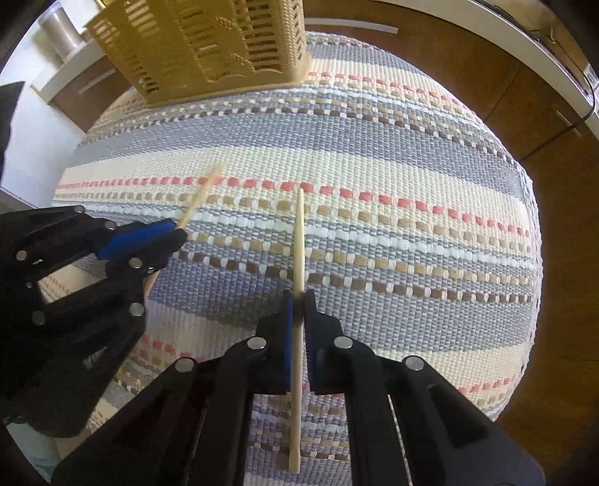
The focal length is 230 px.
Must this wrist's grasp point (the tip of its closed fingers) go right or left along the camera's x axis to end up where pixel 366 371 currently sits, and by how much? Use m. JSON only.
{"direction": "right", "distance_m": 0.020}

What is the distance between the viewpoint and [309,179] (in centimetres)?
14.7

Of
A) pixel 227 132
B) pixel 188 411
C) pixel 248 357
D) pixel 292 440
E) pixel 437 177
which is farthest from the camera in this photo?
pixel 227 132

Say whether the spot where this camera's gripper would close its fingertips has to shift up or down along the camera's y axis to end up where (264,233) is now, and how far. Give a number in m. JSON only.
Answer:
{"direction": "up", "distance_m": 0.043}

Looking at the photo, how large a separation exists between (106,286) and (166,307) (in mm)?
65

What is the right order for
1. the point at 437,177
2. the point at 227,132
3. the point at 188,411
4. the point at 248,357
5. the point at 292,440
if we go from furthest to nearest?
the point at 227,132 > the point at 437,177 > the point at 292,440 > the point at 248,357 > the point at 188,411

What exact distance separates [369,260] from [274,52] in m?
0.170

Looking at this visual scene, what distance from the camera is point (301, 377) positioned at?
0.118 meters

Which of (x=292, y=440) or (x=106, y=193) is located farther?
(x=106, y=193)

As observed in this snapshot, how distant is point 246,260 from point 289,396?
0.296 feet

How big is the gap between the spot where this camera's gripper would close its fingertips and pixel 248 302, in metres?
0.032

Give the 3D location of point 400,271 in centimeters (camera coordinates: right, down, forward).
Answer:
(6.2, 1.7, 13.0)

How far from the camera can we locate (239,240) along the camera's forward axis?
14.3 centimetres

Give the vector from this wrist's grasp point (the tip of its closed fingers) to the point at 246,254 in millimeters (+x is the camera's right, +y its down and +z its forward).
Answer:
(-33, -30, 12)

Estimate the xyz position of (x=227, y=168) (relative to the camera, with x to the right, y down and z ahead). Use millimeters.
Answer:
(-52, -54, 156)

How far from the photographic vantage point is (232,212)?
0.148 meters

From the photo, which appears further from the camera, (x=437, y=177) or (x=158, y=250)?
(x=437, y=177)

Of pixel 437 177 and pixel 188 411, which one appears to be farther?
pixel 437 177

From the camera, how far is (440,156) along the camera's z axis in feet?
0.476

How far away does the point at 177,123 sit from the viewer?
174mm

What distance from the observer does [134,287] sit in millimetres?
90

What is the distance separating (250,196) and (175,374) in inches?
4.61

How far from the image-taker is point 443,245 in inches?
5.16

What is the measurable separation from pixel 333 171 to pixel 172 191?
12.2 cm

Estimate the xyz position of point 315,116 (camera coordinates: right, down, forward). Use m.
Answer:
(0.013, -0.099, 0.159)

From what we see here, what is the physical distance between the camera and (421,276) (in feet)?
0.420

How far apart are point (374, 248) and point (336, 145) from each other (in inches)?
3.05
